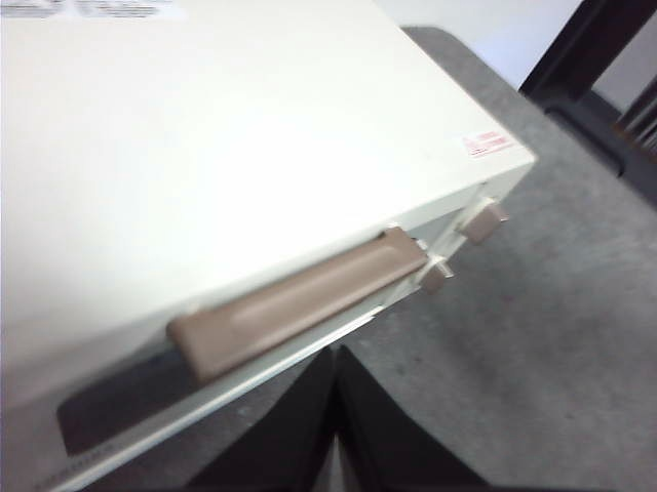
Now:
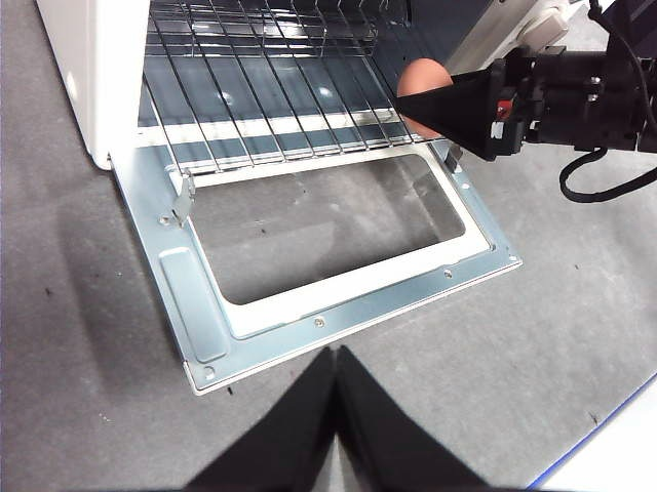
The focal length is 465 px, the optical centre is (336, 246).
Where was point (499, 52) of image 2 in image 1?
[439, 246]
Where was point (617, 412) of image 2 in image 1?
out of view
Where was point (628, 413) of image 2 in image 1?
out of view
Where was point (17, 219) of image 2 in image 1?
out of view
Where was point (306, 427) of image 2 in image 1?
on the gripper
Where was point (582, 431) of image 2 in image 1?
out of view
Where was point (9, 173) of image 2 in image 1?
out of view
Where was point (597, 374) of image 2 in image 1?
out of view
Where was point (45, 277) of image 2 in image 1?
out of view
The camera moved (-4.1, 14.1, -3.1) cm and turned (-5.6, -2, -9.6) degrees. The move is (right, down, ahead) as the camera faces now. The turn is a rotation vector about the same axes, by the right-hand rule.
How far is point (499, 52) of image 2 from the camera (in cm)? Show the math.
Same point in image 1: (439, 246)
Lens distortion: small
Corrected for the turn = (439, 246) rotated by (5.6, 2, 9.6) degrees = (459, 219)
Disparity in y = 219 − 52 = 167 px
Pixels from centre = 219 − 246 = -27 px
Depth = (focal length × move down − pixels from centre × move ahead) ÷ disparity = (465 × 14.1 − (-27) × (-3.1)) ÷ 167 = (6556.5 − 83.7) ÷ 167 = 6472.8 ÷ 167 = 38.8 cm
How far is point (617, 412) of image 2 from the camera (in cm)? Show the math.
Same point in image 1: out of view, so can't triangulate
Estimated depth ≈ 43.0 cm
